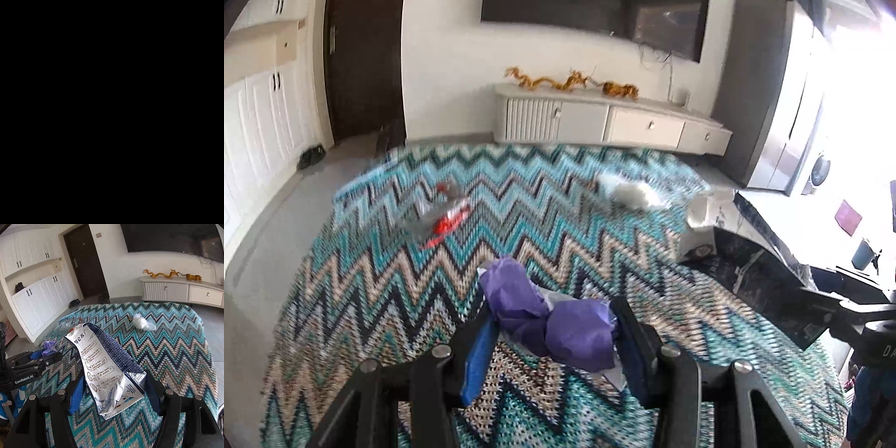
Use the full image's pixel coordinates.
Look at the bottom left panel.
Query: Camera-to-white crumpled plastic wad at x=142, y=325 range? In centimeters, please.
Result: 27.7 cm
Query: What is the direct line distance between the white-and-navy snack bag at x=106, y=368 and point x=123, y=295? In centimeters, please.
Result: 175.0 cm
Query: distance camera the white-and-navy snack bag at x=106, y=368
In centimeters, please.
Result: 11.2 cm
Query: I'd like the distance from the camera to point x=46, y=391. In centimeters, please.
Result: 20.4 cm
